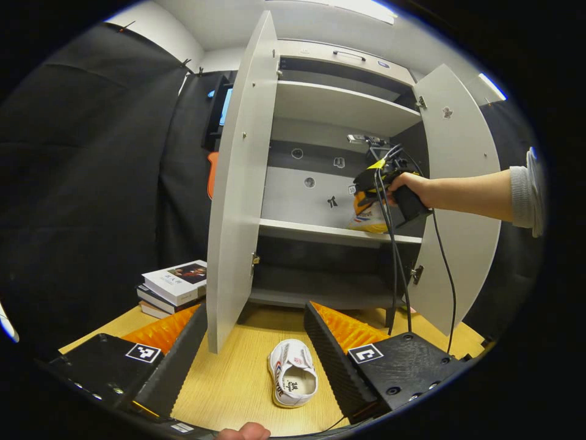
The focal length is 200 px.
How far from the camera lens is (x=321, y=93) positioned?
0.455 m

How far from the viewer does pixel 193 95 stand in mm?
830

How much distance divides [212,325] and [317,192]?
0.598 meters

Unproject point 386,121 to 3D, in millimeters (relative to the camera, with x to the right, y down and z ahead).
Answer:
(344, -388, 552)

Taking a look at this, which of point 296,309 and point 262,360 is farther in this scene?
point 296,309

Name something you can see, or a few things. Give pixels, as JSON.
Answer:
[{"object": "wooden floor", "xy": [233, 379]}]

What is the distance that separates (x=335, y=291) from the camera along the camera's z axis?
51.3 cm

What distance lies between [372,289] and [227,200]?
0.537 meters

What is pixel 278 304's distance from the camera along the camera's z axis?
42.7 cm

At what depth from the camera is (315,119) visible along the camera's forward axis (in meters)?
0.640

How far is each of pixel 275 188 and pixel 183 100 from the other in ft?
2.894

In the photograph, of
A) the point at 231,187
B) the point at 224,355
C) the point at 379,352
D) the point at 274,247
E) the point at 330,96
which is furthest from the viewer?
the point at 274,247

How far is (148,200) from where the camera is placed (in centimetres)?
73.2

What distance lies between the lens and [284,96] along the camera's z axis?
19.15 inches

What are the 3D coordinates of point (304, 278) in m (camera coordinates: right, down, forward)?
(0.042, 0.208, 0.587)

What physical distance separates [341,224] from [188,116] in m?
0.999

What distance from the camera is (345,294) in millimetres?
497

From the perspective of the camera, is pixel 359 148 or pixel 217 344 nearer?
pixel 217 344
